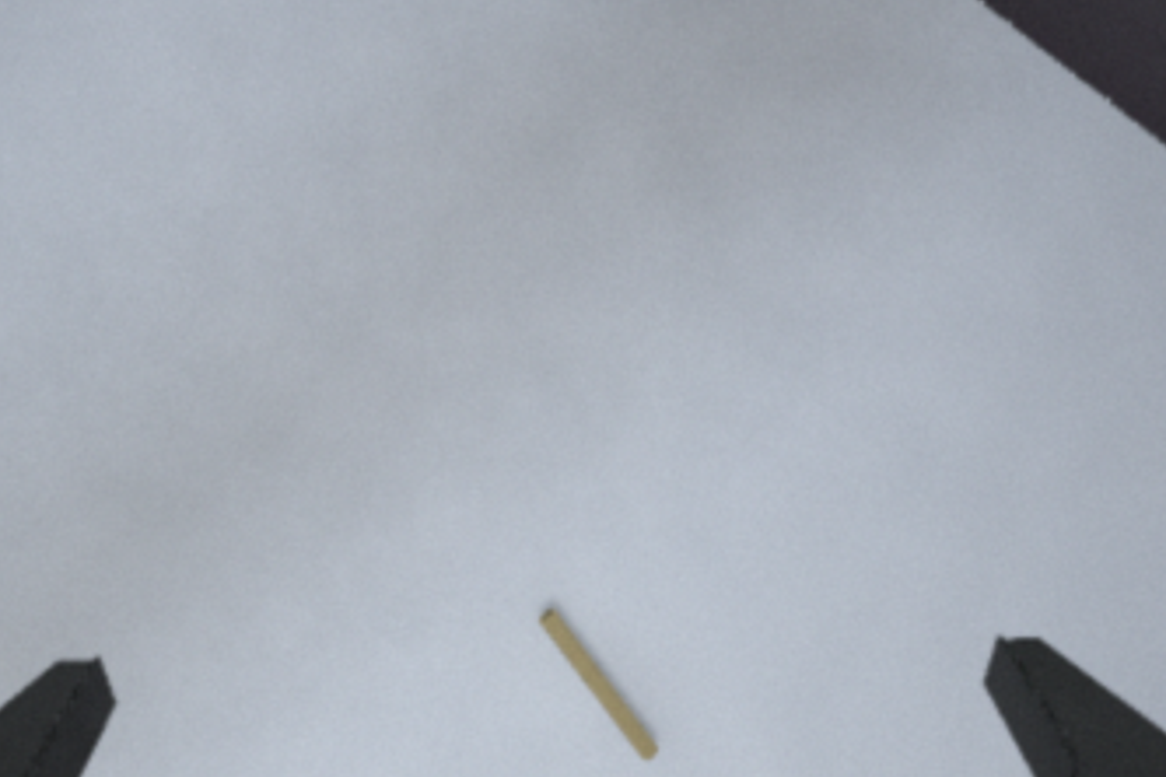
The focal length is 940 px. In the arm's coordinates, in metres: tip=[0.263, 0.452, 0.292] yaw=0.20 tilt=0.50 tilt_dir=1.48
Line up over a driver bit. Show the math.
Driver bit: pixel (600, 684)
Going straight down, the gripper lands at: (454, 471)
Gap right in the picture ≈ 0.047 m
Gap up in the picture ≈ -0.074 m
Picture right, in the arm's axes = (cos(yaw), sin(yaw)) = (cos(0.20), sin(0.20)) = (0.980, 0.199)
Picture up, in the arm's axes = (-sin(yaw), cos(yaw)) = (-0.199, 0.980)
Move = gap right * picture right + gap up * picture up = 0.047 * (0.980, 0.199) + (-0.074) * (-0.199, 0.980) = (0.061, -0.063) m
Target = tip + move = (0.263, 0.452) + (0.061, -0.063) = (0.324, 0.389) m
Length of the move = sqrt(0.061^2 + (-0.063)^2) = 0.088 m
Lined up already (within 0.02 m)? 0.088 >= 0.02, so no
